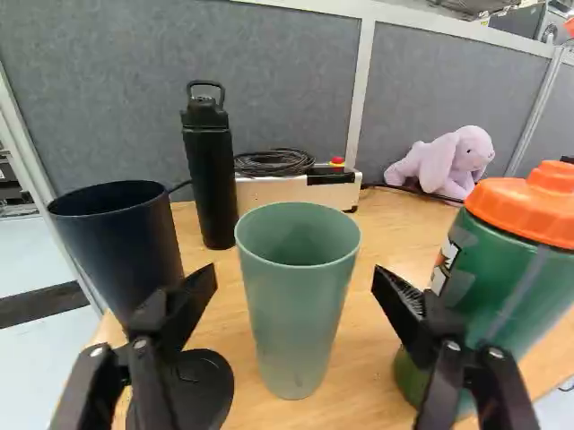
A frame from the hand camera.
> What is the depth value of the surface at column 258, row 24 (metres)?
~0.500 m
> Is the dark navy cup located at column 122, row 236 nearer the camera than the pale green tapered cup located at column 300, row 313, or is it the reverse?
the pale green tapered cup
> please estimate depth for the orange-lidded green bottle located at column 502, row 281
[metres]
~0.117 m
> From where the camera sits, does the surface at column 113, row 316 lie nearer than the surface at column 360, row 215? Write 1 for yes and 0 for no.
1
